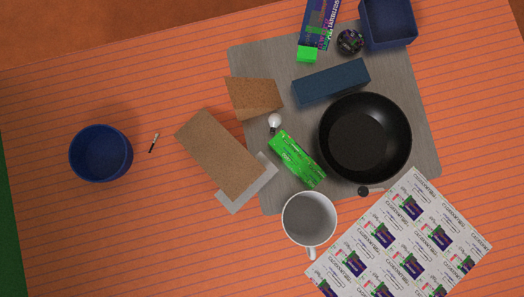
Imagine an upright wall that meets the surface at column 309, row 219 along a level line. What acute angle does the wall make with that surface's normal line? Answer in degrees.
0
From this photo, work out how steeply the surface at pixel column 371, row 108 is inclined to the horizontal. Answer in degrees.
46
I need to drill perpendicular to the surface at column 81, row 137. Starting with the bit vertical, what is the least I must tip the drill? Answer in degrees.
87
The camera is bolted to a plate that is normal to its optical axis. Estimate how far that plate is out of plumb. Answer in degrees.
82
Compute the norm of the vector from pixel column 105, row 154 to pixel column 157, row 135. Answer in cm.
11
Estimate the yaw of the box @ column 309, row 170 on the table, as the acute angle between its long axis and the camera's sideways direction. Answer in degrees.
47
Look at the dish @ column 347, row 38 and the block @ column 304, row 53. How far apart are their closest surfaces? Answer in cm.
4
